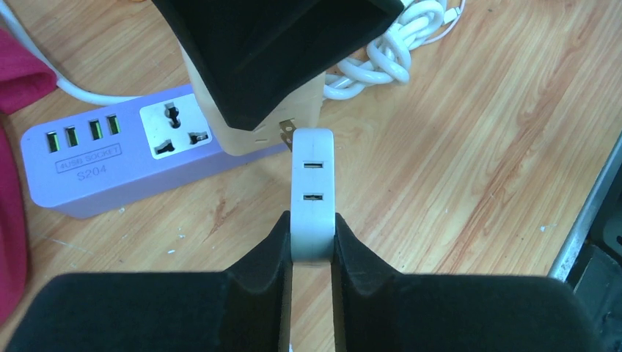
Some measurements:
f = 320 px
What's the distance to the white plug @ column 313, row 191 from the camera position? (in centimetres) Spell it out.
twelve centimetres
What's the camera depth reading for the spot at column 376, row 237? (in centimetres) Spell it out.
twenty-one centimetres
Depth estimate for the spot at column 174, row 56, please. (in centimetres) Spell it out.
twenty-two centimetres
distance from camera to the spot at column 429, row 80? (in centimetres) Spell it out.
twenty-five centimetres
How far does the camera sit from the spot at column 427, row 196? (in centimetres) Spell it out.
twenty-three centimetres
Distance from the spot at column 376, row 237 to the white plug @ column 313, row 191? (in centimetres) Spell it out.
eleven centimetres
